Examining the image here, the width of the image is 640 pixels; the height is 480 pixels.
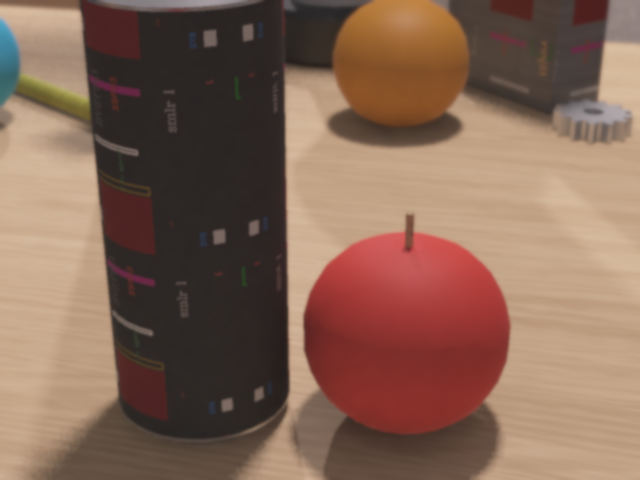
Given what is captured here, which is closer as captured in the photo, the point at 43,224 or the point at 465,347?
the point at 465,347

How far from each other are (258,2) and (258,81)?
0.066 feet

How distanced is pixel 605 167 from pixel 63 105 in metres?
0.291

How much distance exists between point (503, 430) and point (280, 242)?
89mm

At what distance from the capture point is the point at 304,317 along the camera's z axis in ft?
1.019

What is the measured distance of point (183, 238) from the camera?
10.89 inches

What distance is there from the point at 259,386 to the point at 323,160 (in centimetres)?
23.0

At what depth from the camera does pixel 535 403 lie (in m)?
0.329

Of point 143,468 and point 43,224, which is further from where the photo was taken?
point 43,224

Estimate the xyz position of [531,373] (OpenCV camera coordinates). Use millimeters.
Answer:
(69, 44, 345)

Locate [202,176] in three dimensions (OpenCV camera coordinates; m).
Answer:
(-0.030, -0.016, 0.270)

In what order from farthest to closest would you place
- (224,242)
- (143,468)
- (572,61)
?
(572,61)
(143,468)
(224,242)

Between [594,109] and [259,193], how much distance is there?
1.070ft

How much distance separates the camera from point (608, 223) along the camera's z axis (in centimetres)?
45.1

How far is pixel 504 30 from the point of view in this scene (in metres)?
0.592

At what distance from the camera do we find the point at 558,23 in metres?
0.558

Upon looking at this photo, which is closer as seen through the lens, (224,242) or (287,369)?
(224,242)

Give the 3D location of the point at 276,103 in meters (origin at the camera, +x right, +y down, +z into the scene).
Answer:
(-0.011, -0.036, 0.278)

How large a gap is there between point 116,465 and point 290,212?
18.4 cm

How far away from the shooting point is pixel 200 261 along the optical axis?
280mm

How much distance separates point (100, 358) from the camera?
0.354 metres

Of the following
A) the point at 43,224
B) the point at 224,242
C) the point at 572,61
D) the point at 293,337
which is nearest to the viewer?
the point at 224,242

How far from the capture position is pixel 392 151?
1.740ft
